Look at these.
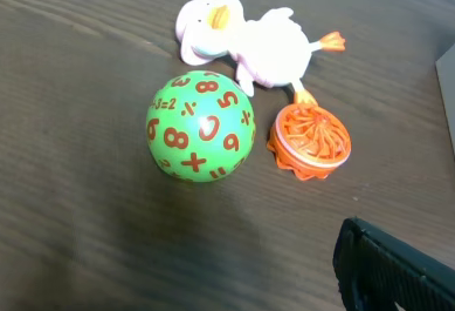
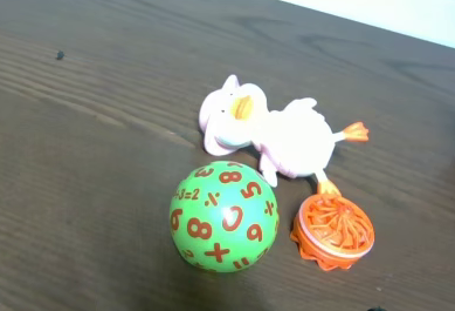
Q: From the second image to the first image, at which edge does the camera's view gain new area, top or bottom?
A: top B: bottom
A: B
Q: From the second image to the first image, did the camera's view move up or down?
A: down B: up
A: A
